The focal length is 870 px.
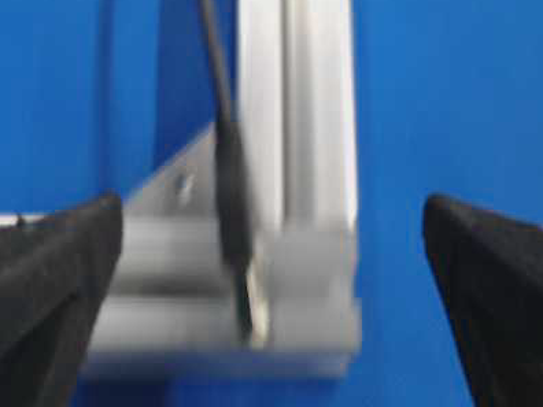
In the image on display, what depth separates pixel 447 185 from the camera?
0.810ft

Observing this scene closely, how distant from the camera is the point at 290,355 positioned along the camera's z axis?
208 millimetres

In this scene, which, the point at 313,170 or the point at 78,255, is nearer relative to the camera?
the point at 78,255

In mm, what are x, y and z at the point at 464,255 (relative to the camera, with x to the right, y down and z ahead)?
(29, 8, 132)

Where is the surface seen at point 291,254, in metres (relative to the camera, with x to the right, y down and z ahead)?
(0.005, 0.012, 0.213)

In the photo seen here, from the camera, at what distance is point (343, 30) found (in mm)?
239

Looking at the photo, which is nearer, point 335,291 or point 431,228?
point 431,228

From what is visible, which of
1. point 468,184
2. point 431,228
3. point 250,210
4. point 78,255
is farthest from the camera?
point 468,184

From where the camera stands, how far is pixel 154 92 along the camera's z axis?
0.820ft

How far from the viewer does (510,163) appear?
25.2cm

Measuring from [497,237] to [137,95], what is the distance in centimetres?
14.9

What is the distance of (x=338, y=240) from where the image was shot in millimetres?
215

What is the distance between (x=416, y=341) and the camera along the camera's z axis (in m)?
0.229

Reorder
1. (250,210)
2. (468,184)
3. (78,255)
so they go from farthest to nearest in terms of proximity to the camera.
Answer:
(468,184) → (250,210) → (78,255)

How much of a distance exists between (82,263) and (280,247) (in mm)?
86

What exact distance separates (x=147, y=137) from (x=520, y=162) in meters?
0.107

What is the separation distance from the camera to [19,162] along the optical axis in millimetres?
238

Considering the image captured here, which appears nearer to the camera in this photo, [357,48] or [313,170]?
[313,170]

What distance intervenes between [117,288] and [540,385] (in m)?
0.118

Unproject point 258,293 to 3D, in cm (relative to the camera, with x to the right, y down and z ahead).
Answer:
(-0.3, 2.1, 20.7)

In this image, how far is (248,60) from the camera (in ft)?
0.780

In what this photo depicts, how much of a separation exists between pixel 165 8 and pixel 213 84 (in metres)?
0.041

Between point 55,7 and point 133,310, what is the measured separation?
4.12 inches
